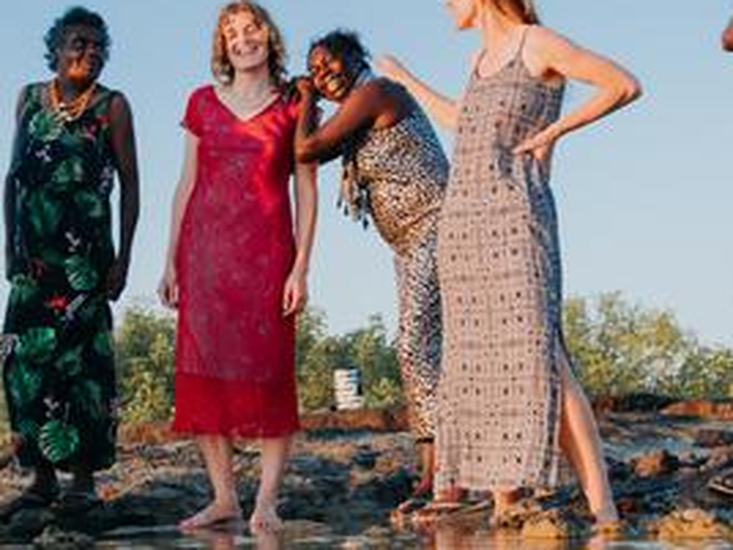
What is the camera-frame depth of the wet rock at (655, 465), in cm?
893.8
